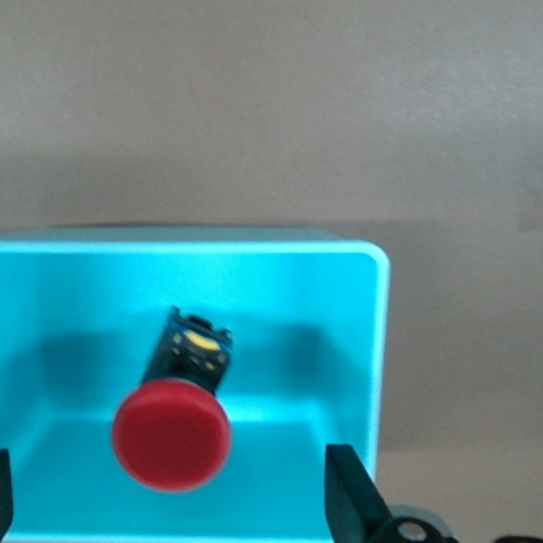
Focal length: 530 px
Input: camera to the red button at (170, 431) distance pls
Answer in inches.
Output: That's 6.5 in.
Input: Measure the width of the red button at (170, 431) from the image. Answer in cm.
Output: Close to 3.7 cm.
